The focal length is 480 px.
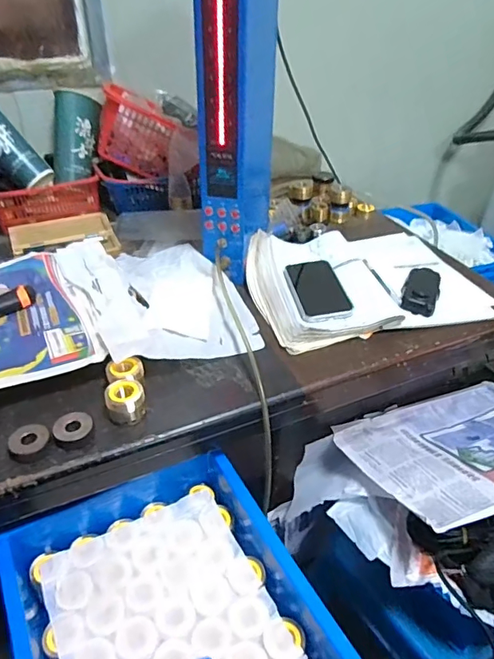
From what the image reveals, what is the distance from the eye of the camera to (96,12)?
2.774 ft

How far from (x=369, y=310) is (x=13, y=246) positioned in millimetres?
595

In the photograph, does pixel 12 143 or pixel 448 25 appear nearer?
pixel 12 143

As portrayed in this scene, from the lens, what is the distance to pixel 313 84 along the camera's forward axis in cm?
118.6

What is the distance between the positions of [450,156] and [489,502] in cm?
108.4

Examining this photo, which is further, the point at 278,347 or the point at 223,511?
the point at 278,347

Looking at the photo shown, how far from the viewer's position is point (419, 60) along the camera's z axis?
1.211 metres

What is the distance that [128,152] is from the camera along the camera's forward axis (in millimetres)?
874

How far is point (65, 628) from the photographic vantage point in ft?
1.557

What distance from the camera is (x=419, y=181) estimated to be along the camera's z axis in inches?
54.22

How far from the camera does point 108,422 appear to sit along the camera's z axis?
1.752ft

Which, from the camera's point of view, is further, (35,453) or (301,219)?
(301,219)

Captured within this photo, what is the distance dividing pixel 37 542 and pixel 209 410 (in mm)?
250

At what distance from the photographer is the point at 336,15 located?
1.107m

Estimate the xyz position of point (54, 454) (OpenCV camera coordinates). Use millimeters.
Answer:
(-198, 129, 494)

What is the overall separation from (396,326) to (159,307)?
0.326m

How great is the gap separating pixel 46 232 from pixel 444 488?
0.757 meters

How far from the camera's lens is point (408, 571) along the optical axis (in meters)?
0.595

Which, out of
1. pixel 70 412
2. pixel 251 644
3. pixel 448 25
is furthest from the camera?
pixel 448 25

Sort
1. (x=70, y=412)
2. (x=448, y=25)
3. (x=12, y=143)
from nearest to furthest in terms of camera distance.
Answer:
(x=70, y=412), (x=12, y=143), (x=448, y=25)

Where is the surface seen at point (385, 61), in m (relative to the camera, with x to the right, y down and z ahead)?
(0.340, -0.656, 1.193)

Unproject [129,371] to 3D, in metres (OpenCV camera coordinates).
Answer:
(-0.137, 0.050, 0.564)

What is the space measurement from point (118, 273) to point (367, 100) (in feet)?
2.902
